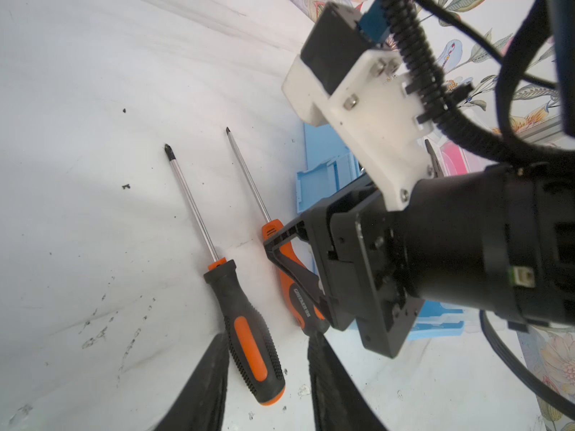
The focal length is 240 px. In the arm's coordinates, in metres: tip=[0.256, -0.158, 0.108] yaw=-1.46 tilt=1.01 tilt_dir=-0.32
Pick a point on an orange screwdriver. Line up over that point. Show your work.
Orange screwdriver: pixel (310, 319)
Where the gripper would land: (189, 338)
Gap right in the picture: about 0.093 m
Gap up in the picture: about 0.012 m
Picture right, in the arm's axes = (cos(yaw), sin(yaw)) = (cos(-1.46), sin(-1.46)) = (0.111, -0.994)
Picture up, in the arm's axes = (-sin(yaw), cos(yaw)) = (0.994, 0.111)
Move = gap right * picture right + gap up * picture up = 0.093 * (0.111, -0.994) + 0.012 * (0.994, 0.111) = (0.022, -0.091) m
Target = tip + move = (0.256, -0.158) + (0.022, -0.091) = (0.278, -0.249) m
Length of the move = sqrt(0.022^2 + (-0.091)^2) = 0.094 m
Already lined up (within 0.02 m)? 0.094 >= 0.02, so no
